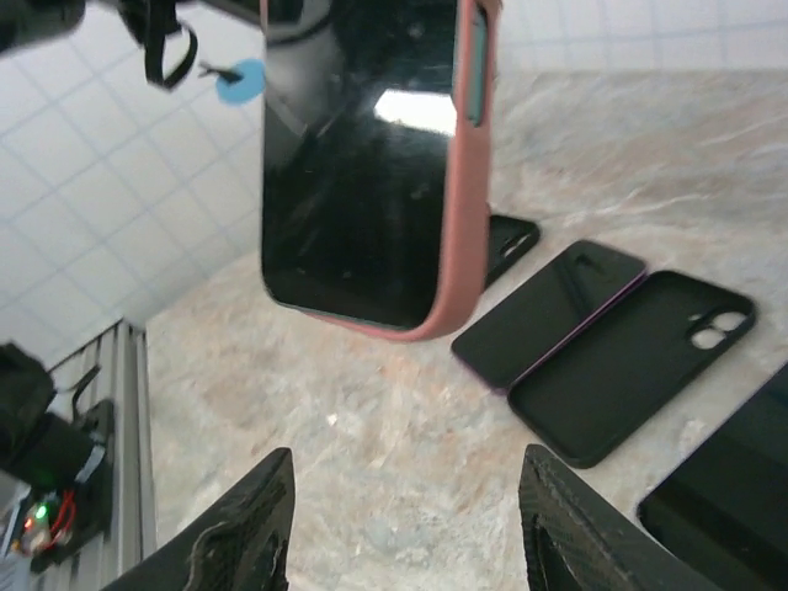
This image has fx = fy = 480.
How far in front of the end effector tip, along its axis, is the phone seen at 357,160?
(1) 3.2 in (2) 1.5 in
(2) 1.5 in
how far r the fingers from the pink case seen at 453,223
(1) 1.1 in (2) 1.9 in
(2) 1.9 in
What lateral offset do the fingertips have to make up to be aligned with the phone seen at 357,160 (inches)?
left 0.5 in
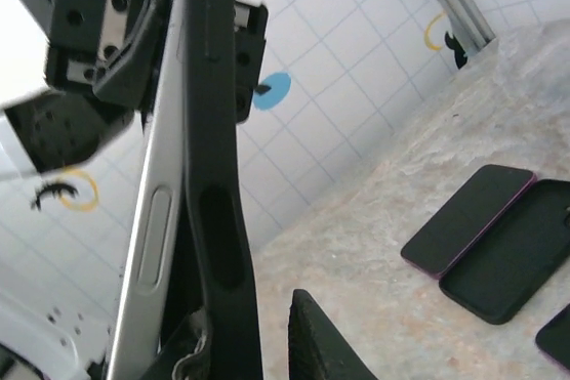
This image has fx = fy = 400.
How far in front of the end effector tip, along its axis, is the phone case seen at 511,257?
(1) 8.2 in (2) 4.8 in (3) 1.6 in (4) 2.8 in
(1) 8.2 in
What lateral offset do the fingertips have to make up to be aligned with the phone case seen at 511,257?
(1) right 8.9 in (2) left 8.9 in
(1) right 8.9 in
